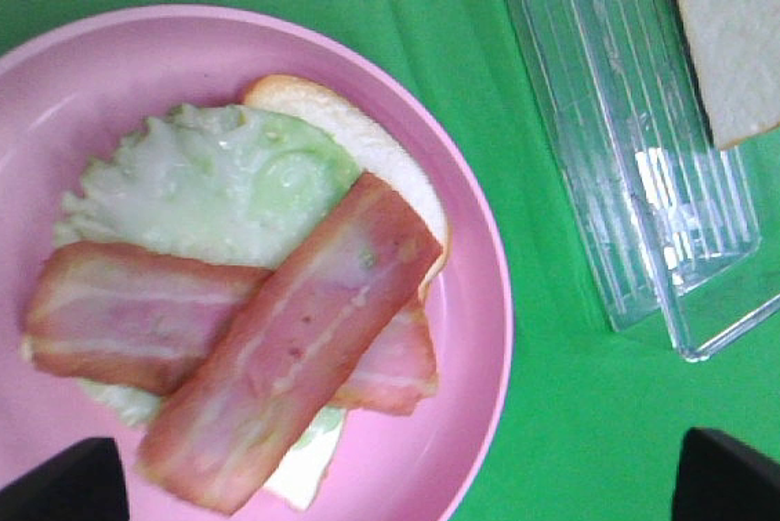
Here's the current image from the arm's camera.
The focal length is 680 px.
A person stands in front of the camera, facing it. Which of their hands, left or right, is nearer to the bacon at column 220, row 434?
Right
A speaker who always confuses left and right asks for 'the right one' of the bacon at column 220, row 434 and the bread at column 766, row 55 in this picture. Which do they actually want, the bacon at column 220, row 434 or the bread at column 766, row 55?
The bacon
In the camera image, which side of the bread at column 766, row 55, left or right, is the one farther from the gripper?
Right
